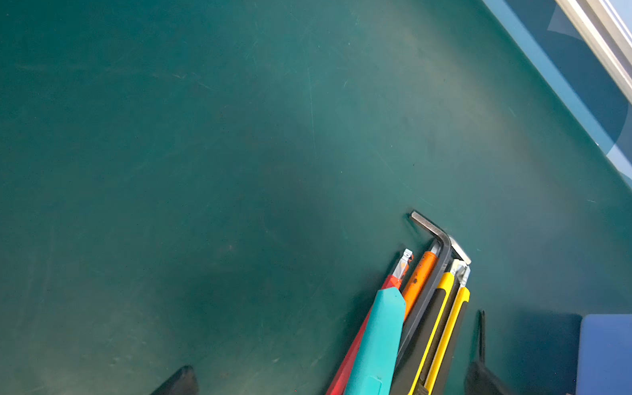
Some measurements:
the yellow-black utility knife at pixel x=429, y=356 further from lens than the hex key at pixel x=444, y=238 nope
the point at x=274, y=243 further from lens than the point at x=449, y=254 nope
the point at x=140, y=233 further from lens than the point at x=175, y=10 nope
